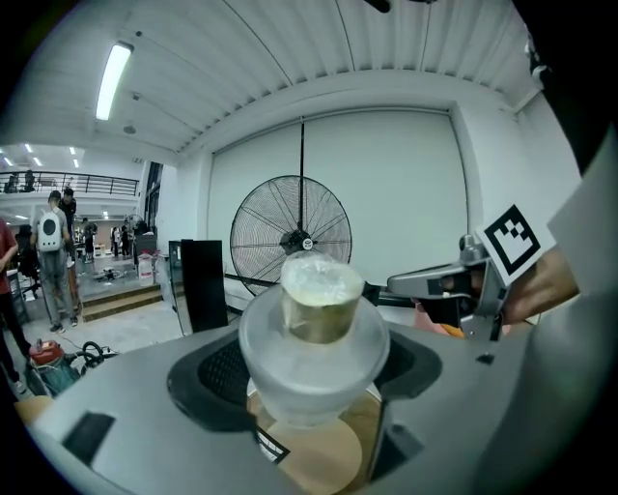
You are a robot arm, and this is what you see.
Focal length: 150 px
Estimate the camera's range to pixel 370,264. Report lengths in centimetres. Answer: Approximately 139.8 centimetres
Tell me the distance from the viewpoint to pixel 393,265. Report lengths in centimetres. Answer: Approximately 131.5 centimetres
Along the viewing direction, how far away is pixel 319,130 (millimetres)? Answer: Approximately 1459 millimetres
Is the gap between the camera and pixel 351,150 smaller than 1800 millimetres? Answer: Yes
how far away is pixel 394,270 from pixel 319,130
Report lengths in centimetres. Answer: Approximately 179.5 centimetres
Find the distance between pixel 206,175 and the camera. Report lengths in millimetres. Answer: Approximately 2076 millimetres
